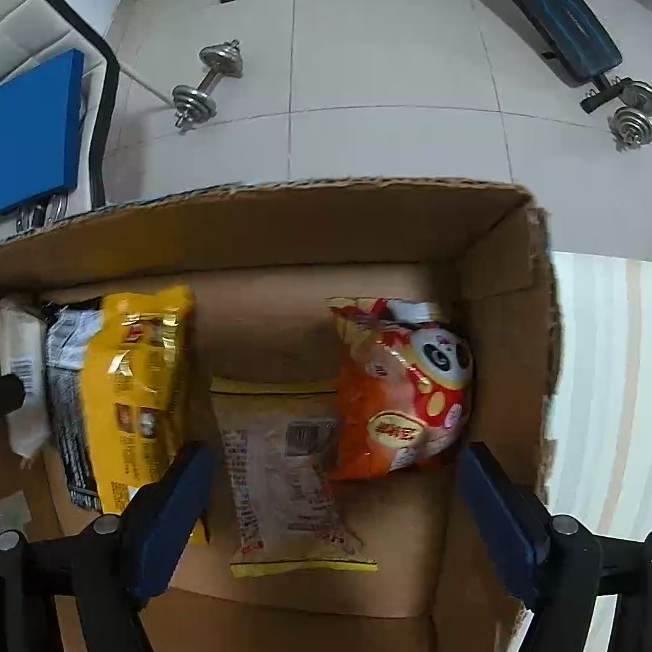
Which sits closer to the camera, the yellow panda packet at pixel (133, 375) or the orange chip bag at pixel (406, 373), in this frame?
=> The orange chip bag.
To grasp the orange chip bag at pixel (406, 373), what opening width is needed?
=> 7 centimetres.
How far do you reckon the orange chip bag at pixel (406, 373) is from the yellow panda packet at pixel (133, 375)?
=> 17 centimetres.
